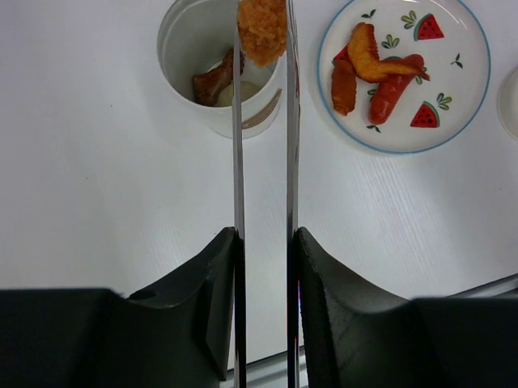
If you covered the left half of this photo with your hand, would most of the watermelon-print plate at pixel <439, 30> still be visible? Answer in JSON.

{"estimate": "yes"}

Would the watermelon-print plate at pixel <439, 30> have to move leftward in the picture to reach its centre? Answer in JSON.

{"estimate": "yes"}

